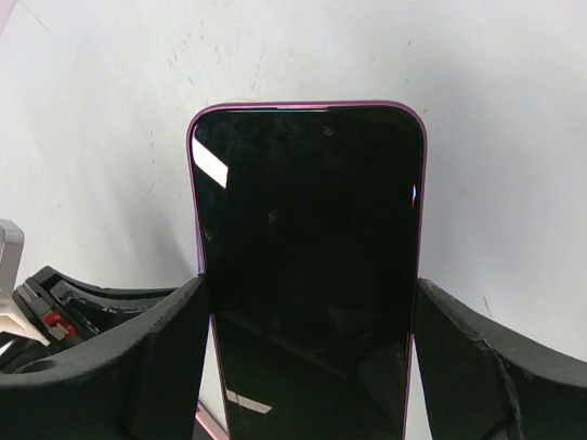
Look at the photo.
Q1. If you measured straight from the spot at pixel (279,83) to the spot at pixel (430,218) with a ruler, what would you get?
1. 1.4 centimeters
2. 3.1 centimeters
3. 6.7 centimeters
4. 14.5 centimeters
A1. 4.

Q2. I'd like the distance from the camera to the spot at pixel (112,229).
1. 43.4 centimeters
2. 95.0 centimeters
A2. 1.

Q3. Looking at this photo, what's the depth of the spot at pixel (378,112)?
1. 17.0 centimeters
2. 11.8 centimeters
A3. 2.

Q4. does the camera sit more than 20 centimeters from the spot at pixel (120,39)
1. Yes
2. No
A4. 1.

